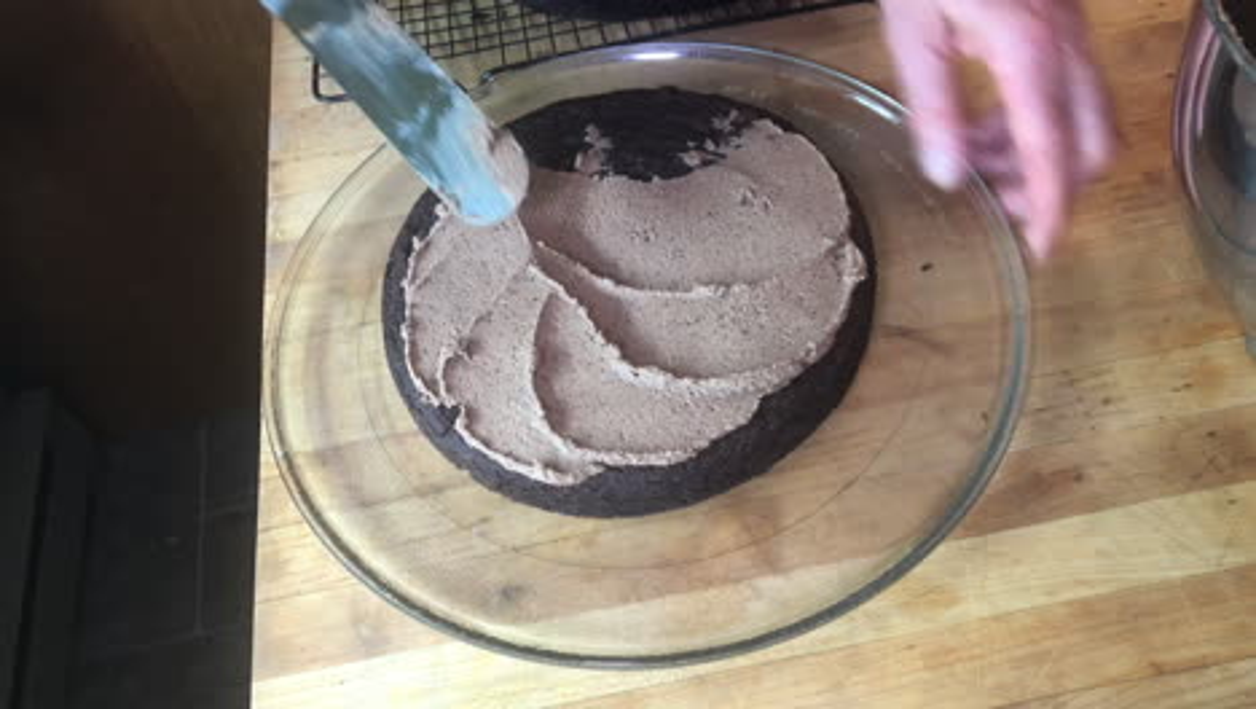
Question: Planning a pinch grasp: is the chocolate cake @ column 637, row 304 narrower than the 0.09 metres finger gap? Answer in JSON.
Answer: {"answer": false}

Question: Estimate the clear glass plate @ column 723, row 538's real width, not how big it looks in the image. Report lengths in meters. Answer in JSON.
Answer: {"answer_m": 0.324}

Question: How far does the camera sit from the clear glass plate @ column 723, row 538? Report lengths in meters. Answer in JSON.
Answer: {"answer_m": 0.763}

Question: In this image, is the glass dish rim @ column 731, row 648 narrower than 0.2 metres? Answer in JSON.
Answer: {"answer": false}

